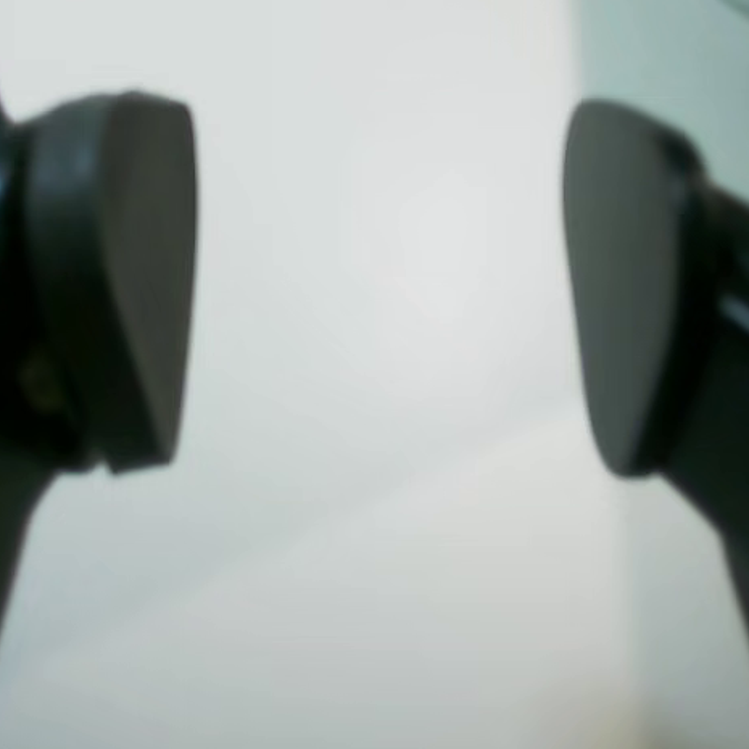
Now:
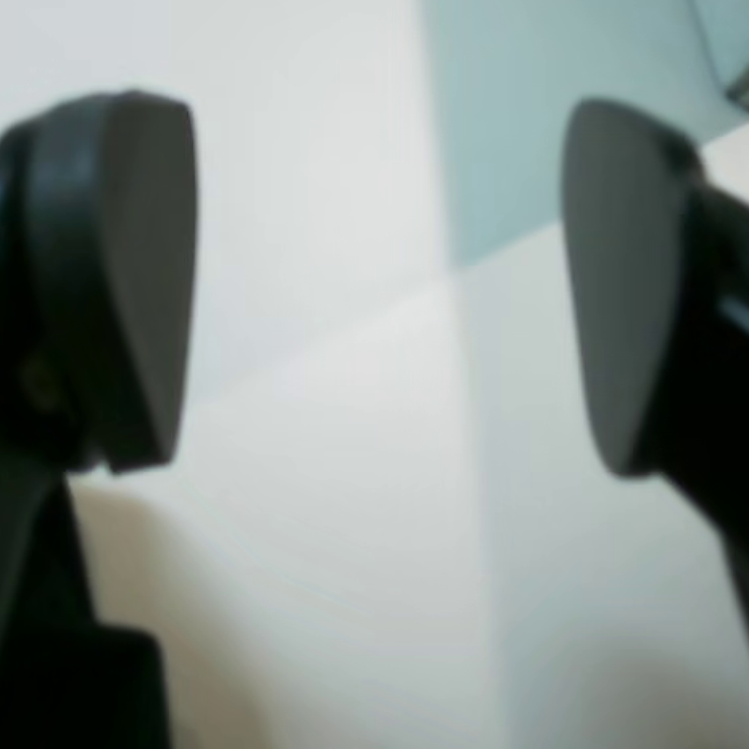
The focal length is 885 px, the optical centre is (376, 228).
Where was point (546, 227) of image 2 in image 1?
hidden
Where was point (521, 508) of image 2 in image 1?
[673, 646]
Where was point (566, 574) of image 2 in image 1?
[718, 723]
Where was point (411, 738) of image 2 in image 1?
out of view
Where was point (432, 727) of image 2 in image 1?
out of view
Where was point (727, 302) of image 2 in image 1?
on the gripper
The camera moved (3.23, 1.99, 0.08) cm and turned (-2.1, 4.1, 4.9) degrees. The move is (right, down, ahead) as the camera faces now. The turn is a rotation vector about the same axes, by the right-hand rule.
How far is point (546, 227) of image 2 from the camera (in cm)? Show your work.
Same point in image 1: hidden, so can't triangulate
Depth by eye ≈ 30.4 cm
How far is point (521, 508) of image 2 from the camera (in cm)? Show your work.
Same point in image 1: (673, 646)
Lens distortion: small
With the camera's turn undone = (673, 646) rotated by (2.1, -4.1, -4.9) degrees = (632, 575)
Shift in x = 632 − 521 = 111 px
Pixels from centre = 632 − 376 = 256 px
Depth = (focal length × move right − pixels from centre × move ahead) / shift = (885 × 3.23 − 256 × 0.08) / 111 = (2858.55 − 20.48) / 111 = 2838.07 / 111 = 25.6 cm
